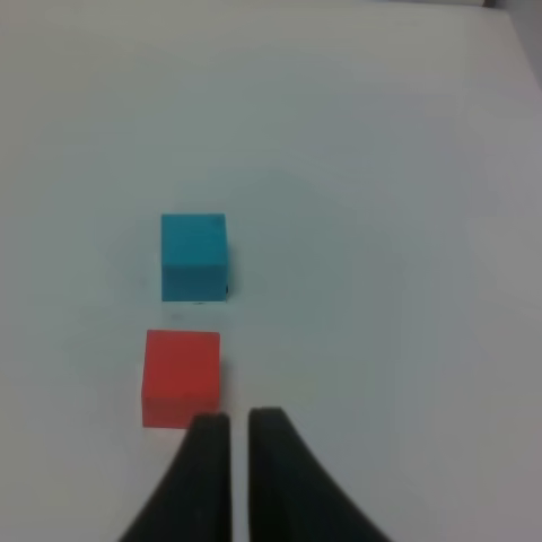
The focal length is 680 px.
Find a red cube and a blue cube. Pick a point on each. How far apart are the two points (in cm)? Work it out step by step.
Red cube: at (182, 376), depth ≈ 36.2 cm
Blue cube: at (194, 256), depth ≈ 41.2 cm
Offset in the image plane ≈ 6.6 cm
Depth offset = 41.2 - 36.2 = 5.0 cm
Total distance = √(offset in the image plane² + depth offset²) = √(6.6² + 5.0²) = 8.3 cm
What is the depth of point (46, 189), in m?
0.499
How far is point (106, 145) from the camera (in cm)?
53.3
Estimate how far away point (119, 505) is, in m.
0.358
